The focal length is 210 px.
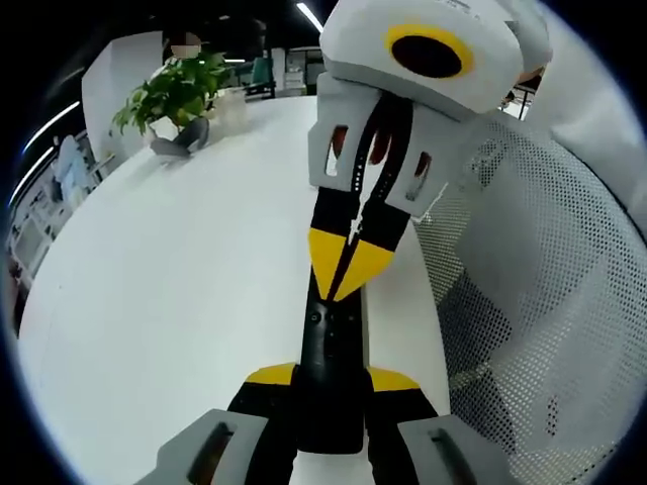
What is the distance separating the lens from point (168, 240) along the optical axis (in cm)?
20.3

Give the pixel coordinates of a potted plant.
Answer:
(175, 93)

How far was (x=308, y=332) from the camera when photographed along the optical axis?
135mm

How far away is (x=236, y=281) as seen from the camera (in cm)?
17.2

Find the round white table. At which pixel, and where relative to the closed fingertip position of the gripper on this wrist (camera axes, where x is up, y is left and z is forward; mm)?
[172, 284], offset (26, 157, 41)

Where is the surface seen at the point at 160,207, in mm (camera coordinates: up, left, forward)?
(84, 282, 253)

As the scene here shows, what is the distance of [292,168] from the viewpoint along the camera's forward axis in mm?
308

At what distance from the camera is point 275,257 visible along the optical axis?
0.625ft

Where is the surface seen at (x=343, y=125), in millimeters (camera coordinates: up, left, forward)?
(69, -5, 95)

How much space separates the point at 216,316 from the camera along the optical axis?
0.149 metres

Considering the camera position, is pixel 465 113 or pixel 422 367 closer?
pixel 465 113

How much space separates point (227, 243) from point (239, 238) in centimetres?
1.3

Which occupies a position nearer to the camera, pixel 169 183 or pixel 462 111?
pixel 462 111

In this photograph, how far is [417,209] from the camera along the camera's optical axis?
4.35 inches

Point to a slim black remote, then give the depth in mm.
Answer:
(329, 338), 132 mm

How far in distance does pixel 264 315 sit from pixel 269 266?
4.8 cm

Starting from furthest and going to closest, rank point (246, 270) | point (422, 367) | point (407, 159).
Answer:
point (246, 270)
point (422, 367)
point (407, 159)

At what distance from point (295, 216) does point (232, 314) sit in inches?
4.92

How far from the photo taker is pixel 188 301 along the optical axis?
15.5 cm

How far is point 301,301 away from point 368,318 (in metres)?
0.053
